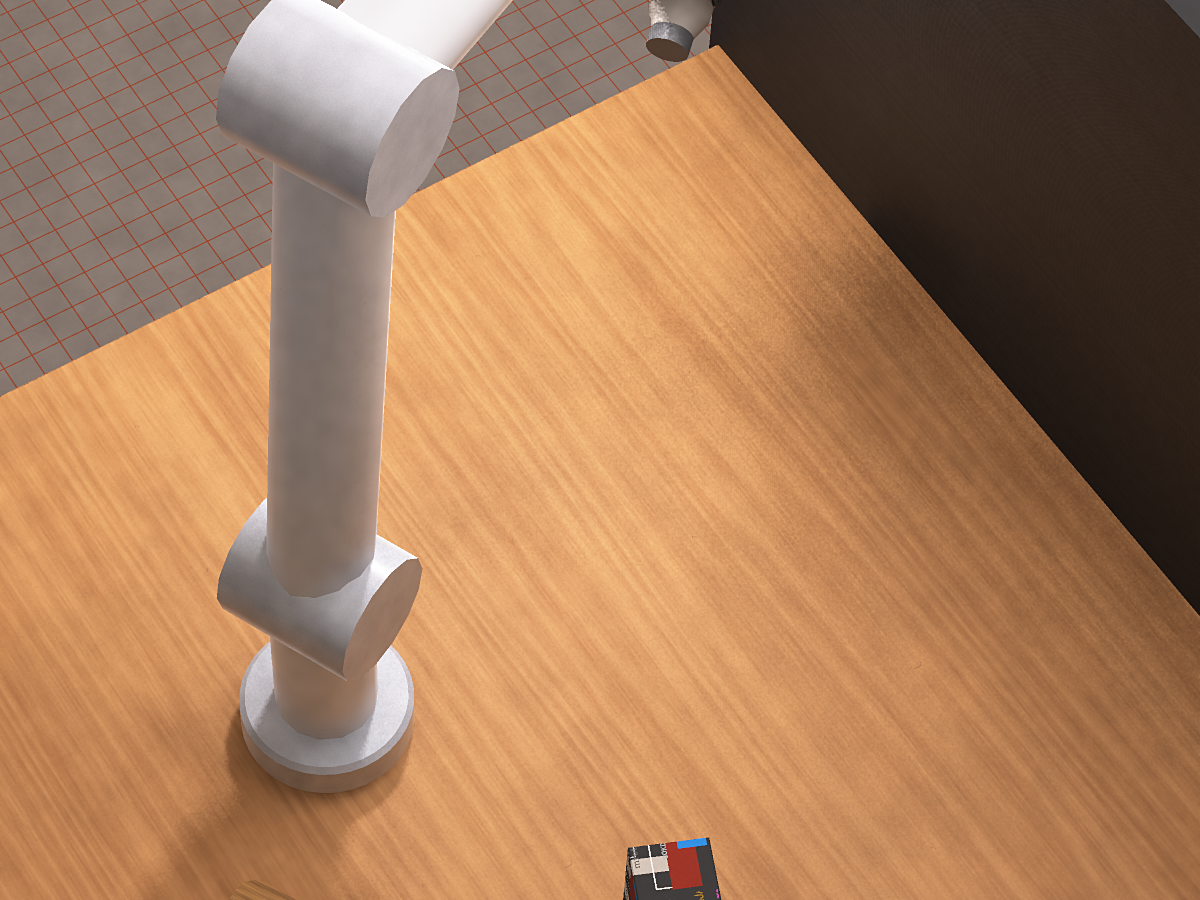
1. Tell me how far into the scene point (402, 698) sits, measured from the camera.
2.49 m
2. Is the distance from the camera to point (82, 290) greater than the distance to point (823, 274)? (Y/N)
Y
3. depth from camera for point (934, 247)
2.69 m
4. Quick one: depth of point (489, 226)?
2.76 m
5. Give me the depth of point (279, 691).
2.45 m
6. Estimate the distance between the camera and point (302, 675).
2.40 m
7. How far is it from point (489, 226) over to point (402, 698)?
0.44 m
8. If I drew a straight line from point (934, 247) to point (302, 675), how long would it be?
0.62 m
